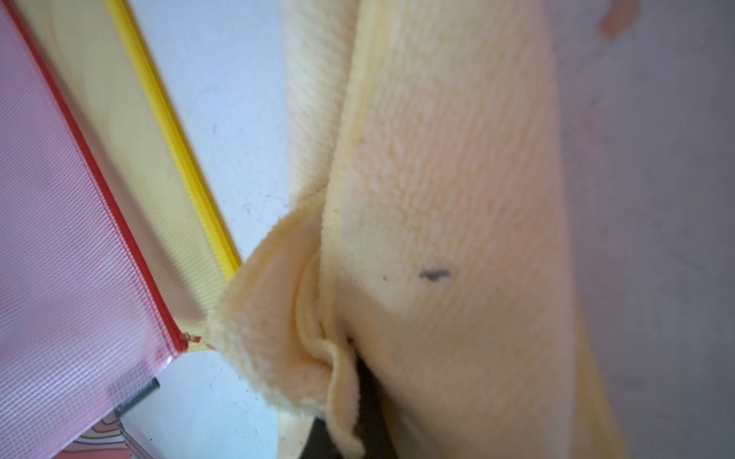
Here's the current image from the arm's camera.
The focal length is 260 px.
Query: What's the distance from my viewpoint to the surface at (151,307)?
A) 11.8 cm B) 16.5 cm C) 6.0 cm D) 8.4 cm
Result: B
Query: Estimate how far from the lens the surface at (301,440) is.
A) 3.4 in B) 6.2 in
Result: A
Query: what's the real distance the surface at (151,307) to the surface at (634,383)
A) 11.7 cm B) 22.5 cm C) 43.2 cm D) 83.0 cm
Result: B
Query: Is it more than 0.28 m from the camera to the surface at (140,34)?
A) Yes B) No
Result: B
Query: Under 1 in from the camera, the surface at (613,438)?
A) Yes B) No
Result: B
